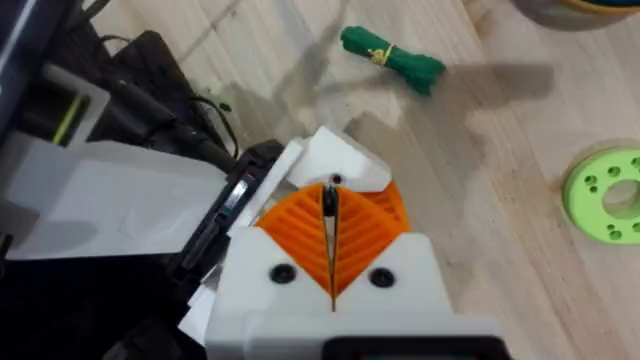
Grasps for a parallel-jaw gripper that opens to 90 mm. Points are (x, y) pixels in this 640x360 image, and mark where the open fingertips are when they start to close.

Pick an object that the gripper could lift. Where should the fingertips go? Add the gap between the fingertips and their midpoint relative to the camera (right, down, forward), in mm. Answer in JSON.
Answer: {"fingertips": [[381, 78], [402, 36]], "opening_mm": 43, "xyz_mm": [66, -114, 356]}

